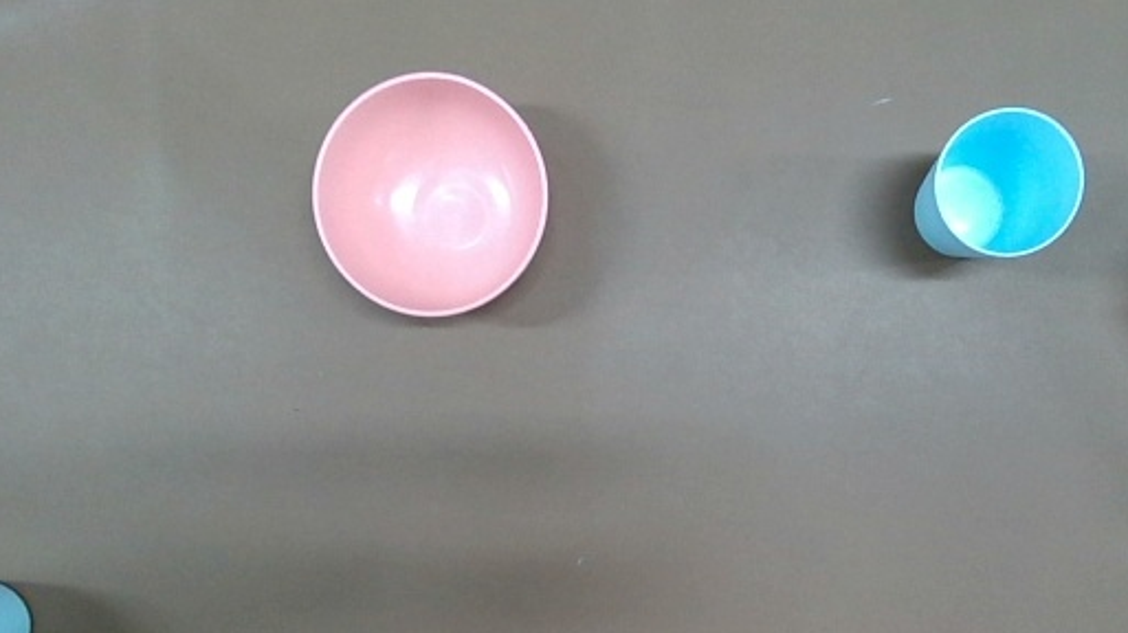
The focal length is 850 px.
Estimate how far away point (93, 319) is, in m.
0.54
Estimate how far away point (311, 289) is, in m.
0.54
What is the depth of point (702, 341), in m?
0.53
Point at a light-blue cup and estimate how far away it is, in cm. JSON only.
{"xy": [1005, 185], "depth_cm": 50.1}
